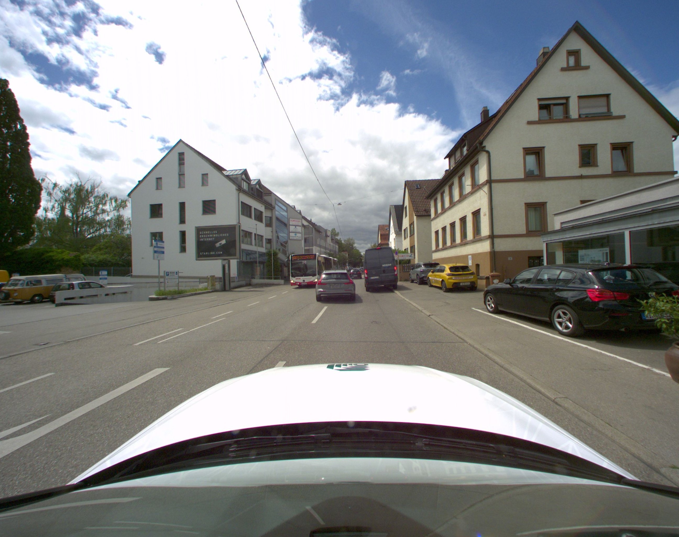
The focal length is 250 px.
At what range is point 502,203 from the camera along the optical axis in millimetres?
13237

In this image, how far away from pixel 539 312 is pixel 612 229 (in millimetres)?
2827

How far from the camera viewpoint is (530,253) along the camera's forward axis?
13070 millimetres

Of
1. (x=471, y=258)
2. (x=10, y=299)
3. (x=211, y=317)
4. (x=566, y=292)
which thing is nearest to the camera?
(x=566, y=292)

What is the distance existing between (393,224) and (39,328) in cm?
4622

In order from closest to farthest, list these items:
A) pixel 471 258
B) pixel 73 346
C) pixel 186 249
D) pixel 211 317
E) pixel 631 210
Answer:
pixel 73 346, pixel 631 210, pixel 211 317, pixel 471 258, pixel 186 249

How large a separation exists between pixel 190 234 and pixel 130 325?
77.0 ft

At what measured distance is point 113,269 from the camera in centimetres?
3983

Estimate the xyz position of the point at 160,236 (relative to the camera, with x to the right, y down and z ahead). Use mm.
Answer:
(-23909, -3911, 33038)

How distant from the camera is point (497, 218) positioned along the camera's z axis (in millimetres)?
13258

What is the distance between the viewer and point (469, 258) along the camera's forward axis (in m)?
15.8

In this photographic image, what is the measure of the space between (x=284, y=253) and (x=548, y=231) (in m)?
33.8

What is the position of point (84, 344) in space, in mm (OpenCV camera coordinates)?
(-6043, 1781, 5902)

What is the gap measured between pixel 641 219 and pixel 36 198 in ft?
175

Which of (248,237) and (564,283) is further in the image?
(248,237)

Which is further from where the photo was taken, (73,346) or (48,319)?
(48,319)

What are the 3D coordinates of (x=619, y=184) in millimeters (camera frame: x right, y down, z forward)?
(14003, -4164, 12948)

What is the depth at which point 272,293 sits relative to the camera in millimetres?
17559

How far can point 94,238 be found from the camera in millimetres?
46578

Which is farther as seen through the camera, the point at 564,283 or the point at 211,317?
the point at 211,317

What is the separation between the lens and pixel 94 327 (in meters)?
7.70

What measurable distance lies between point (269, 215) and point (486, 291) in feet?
112

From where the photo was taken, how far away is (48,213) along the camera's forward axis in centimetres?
4575
